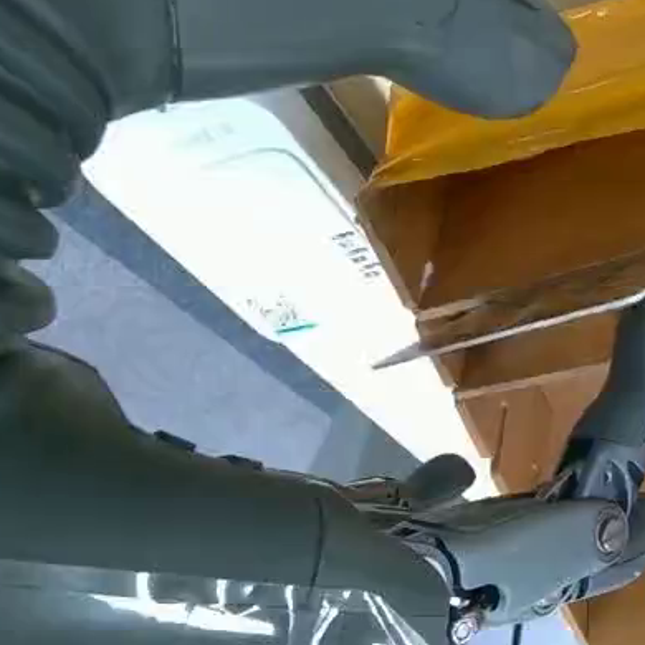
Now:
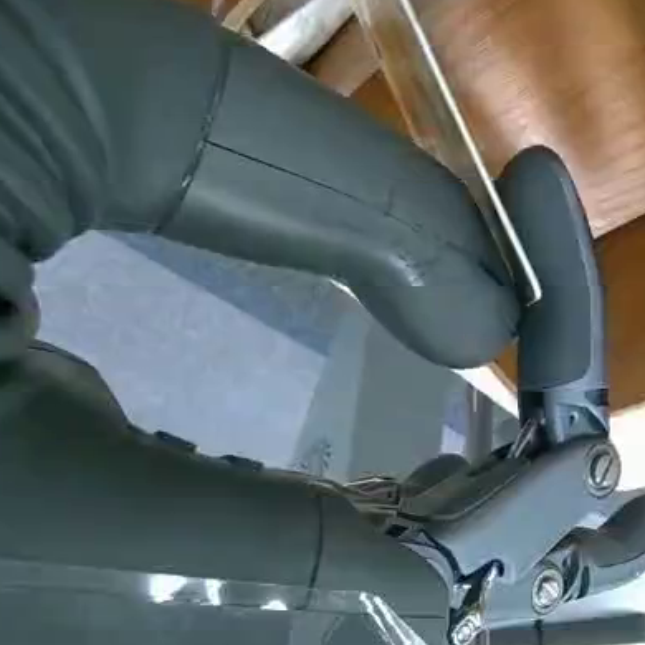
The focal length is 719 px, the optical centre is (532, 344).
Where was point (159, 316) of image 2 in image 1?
[171, 357]
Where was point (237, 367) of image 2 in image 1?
[239, 415]
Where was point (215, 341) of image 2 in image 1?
[222, 387]
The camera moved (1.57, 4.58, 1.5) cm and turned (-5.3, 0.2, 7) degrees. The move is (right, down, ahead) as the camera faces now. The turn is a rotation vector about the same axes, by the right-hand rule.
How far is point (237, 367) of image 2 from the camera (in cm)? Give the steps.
Same point in image 1: (239, 415)
Lens distortion: small
With the camera's turn undone = (239, 415) rotated by (5.3, -0.2, -7) degrees = (245, 384)
Disparity in y = 384 - 367 = 17 px
Pixels from centre = 384 - 344 = 40 px
Depth = (focal length * move down - pixels from centre * move ahead) / disparity = (719 * 4.58 - 40 * 1.5) / 17 = (3293.02 - 60) / 17 = 3233.02 / 17 = 190.2 cm
